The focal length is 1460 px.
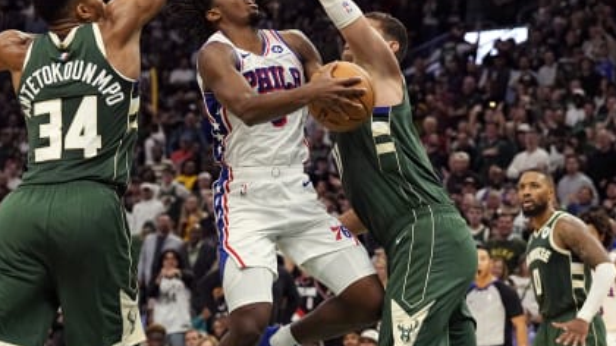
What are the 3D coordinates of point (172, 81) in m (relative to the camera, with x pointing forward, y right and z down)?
(25.71, -2.39, -1.62)

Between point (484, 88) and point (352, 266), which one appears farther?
point (484, 88)

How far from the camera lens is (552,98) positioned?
18817 millimetres

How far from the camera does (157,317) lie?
15.6 m

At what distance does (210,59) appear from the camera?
7.20 metres

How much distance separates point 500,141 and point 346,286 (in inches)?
427

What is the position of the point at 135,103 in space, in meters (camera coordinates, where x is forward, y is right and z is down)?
(6.37, -0.75, -0.30)

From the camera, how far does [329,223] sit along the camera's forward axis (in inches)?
295

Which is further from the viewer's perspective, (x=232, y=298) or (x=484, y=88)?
(x=484, y=88)

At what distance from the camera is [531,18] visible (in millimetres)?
22984

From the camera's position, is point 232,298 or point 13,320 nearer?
point 13,320

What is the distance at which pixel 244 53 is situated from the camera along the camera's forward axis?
24.2 feet

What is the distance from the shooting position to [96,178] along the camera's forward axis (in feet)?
20.4

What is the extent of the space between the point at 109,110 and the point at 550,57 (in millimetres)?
14592

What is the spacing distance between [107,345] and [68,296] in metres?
0.27

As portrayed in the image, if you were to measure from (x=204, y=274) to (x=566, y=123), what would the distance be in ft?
17.0

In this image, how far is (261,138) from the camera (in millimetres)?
7463

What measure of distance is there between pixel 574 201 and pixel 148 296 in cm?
488

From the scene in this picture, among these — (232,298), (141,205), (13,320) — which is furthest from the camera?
(141,205)

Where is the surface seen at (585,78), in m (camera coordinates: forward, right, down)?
(19.19, 3.62, -1.23)

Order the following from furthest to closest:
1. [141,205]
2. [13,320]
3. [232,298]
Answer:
[141,205] > [232,298] > [13,320]

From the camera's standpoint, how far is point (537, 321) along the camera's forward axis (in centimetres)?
1445

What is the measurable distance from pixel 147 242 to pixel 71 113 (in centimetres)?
1085
